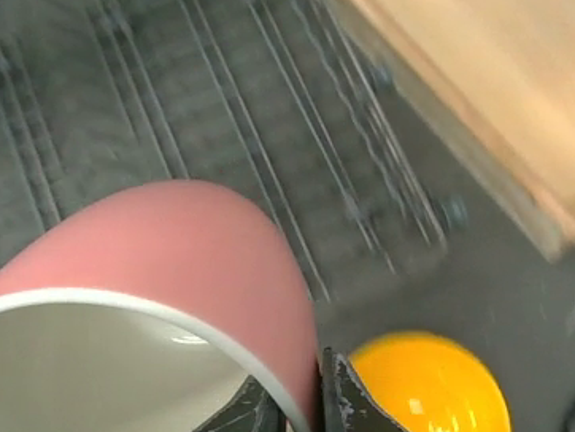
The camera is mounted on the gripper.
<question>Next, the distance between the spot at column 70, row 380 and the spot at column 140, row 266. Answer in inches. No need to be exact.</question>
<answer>3 inches</answer>
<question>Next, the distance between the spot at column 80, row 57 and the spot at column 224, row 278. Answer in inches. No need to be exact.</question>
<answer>21 inches</answer>
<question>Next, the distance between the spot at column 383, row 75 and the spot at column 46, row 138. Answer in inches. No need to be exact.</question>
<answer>12 inches</answer>
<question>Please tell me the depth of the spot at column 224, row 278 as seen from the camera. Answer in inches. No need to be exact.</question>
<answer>5 inches</answer>
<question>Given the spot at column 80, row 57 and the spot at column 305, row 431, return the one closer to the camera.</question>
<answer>The spot at column 305, row 431</answer>
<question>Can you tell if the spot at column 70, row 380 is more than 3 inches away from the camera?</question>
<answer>Yep</answer>
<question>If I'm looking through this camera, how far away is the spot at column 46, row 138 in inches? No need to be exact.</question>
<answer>23 inches</answer>
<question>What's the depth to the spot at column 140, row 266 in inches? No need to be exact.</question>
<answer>4 inches</answer>
